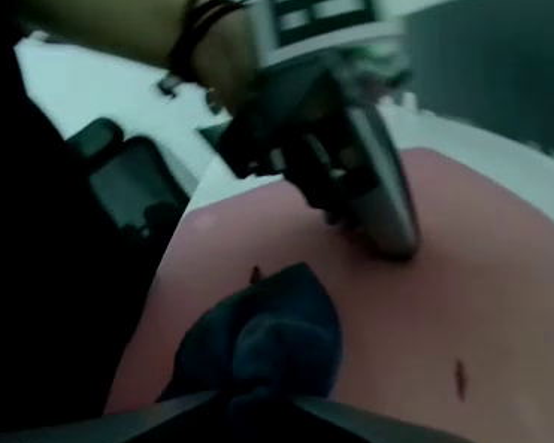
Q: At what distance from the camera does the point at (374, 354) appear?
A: 11 cm.
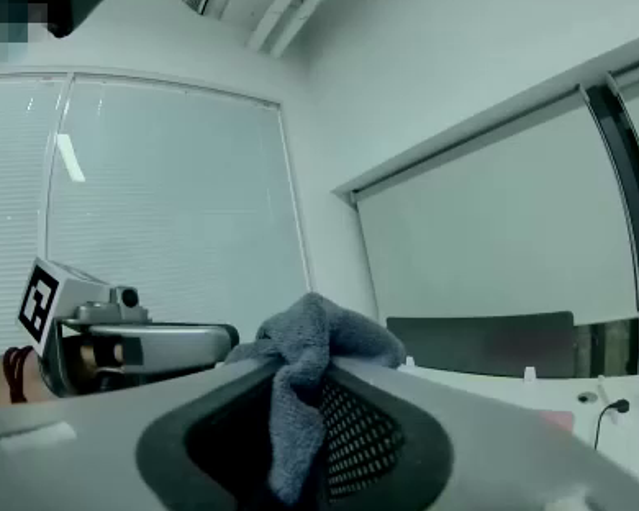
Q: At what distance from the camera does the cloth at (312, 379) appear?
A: 10 cm.
